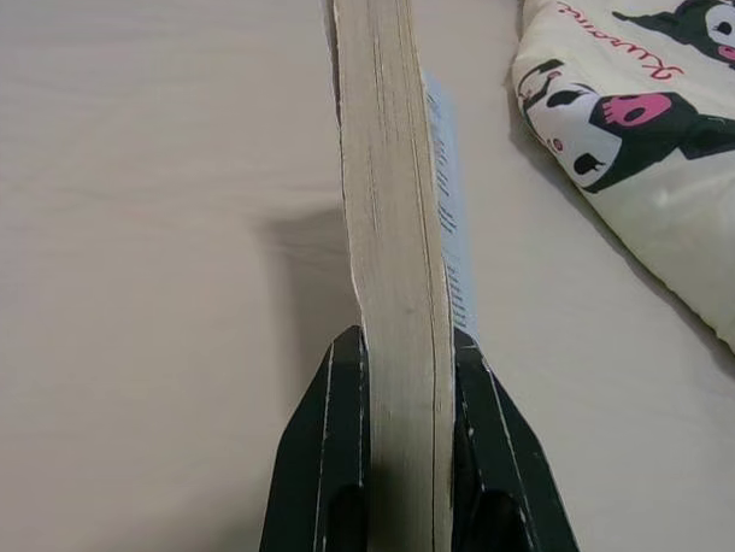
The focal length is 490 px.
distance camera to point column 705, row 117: 29.9 cm
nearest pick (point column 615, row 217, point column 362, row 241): Point column 362, row 241
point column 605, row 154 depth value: 34.2 cm
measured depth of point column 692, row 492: 22.7 cm
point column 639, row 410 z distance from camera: 25.3 cm
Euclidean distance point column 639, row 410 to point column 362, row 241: 22.5 cm
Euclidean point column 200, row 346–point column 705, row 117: 32.4 cm
